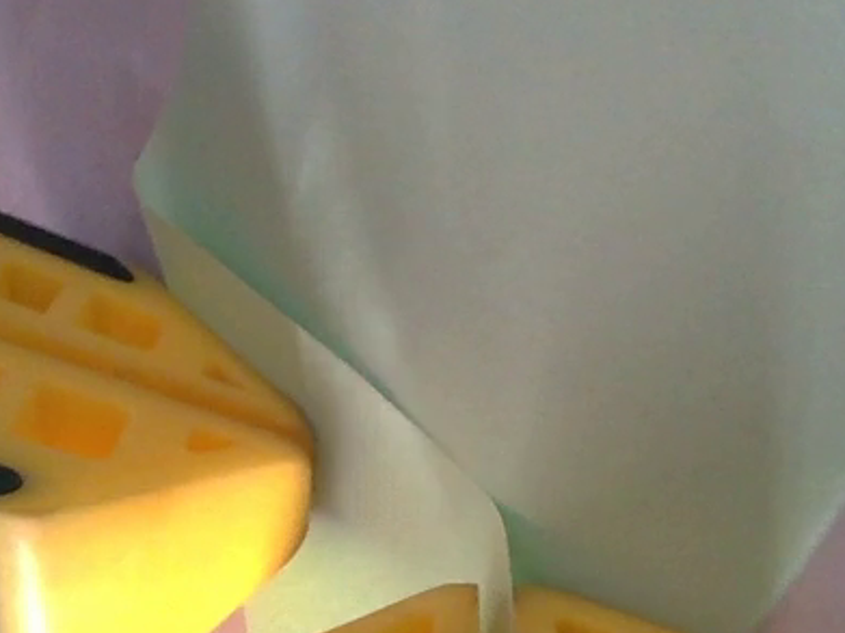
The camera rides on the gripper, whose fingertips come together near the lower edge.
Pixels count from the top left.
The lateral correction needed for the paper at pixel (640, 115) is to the right.
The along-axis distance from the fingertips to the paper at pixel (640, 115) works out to 0.4in.
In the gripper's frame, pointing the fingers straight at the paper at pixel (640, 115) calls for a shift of 0.5in to the right and 2.1in up.
